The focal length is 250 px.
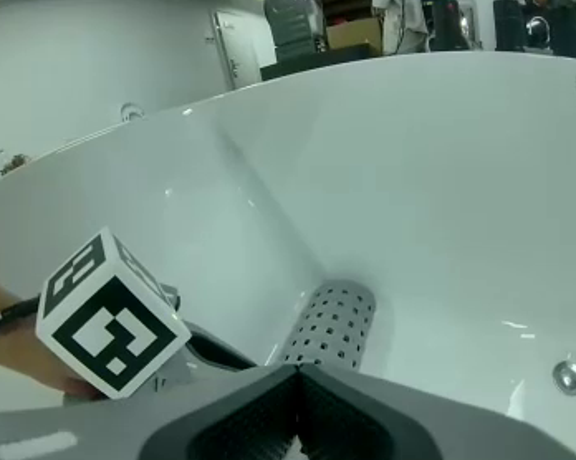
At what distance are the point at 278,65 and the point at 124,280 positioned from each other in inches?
93.17

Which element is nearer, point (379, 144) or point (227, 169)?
point (379, 144)

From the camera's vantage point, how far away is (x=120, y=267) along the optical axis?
10.6cm

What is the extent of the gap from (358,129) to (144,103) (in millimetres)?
3310

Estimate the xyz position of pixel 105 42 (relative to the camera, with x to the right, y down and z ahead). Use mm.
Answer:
(-2083, -2147, 2110)

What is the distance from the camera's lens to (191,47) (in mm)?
3178

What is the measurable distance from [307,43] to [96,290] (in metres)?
3.133

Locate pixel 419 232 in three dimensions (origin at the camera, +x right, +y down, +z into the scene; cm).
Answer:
(21.7, 0.3, 38.2)

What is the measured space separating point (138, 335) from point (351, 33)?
275.3 cm

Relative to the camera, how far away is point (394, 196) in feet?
1.245

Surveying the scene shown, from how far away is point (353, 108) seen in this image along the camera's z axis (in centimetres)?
35.7

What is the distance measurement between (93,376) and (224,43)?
4.985 metres

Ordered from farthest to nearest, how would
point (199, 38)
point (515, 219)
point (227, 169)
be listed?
1. point (199, 38)
2. point (227, 169)
3. point (515, 219)

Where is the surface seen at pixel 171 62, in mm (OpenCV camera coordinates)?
(-1610, -2315, 2930)

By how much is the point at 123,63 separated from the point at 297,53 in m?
2.041

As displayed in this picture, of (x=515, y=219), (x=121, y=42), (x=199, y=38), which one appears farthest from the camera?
(x=199, y=38)

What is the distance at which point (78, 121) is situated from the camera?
2049mm

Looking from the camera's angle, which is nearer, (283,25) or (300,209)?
(300,209)

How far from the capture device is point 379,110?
34.2 centimetres

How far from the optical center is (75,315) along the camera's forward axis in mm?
93

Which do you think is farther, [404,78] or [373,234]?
[373,234]

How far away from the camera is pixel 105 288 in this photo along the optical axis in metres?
0.100

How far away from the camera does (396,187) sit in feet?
1.226
